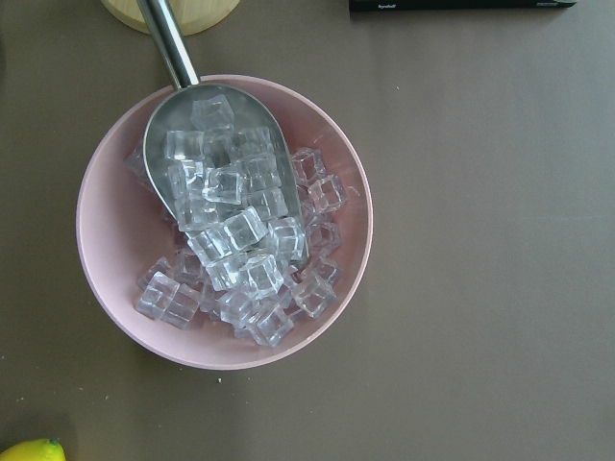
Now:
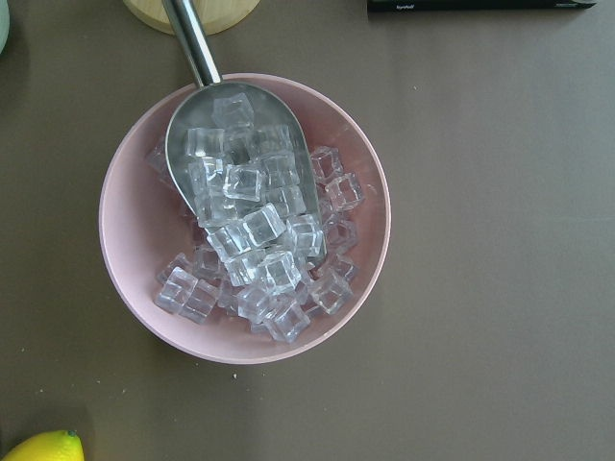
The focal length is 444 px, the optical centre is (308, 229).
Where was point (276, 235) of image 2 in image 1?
[257, 239]
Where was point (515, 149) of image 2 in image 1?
[498, 148]
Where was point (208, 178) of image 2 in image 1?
[187, 181]
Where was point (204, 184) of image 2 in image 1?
[183, 188]
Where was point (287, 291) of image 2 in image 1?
[270, 295]
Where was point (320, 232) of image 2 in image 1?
[302, 235]
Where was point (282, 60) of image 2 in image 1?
[263, 60]
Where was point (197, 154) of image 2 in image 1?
[176, 157]
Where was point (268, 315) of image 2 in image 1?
[251, 319]
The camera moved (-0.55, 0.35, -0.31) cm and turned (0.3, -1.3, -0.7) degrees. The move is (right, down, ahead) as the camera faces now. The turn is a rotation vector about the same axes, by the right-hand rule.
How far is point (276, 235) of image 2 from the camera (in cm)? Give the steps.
In image 1: (257, 239)
Lens distortion: small
Without the rotation = (257, 239) rotated by (-0.3, 1.3, 0.7) degrees = (267, 241)
Parallax in x = 267 - 276 = -9 px, too small to triangulate
Depth by eye ≈ 30.5 cm
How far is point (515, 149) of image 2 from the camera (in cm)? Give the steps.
In image 1: (498, 148)
Lens distortion: small
Without the rotation = (498, 148) rotated by (-0.3, 1.3, 0.7) degrees = (511, 152)
Parallax in x = 511 - 515 = -4 px, too small to triangulate
Depth by eye ≈ 40.4 cm
